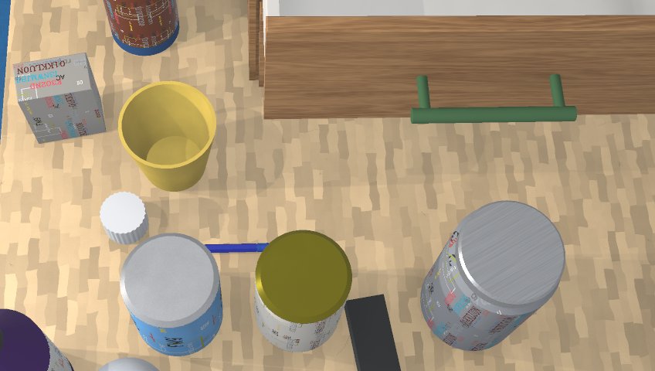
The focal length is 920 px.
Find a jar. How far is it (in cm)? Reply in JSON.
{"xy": [492, 275], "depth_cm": 66.3}
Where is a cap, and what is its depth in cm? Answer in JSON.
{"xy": [124, 217], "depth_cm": 78.6}
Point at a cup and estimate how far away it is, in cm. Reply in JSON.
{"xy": [168, 133], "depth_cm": 84.0}
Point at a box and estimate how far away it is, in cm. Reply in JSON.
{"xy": [59, 97], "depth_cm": 76.8}
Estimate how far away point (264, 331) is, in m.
0.765
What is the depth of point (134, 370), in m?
0.707
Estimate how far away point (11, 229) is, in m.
0.804
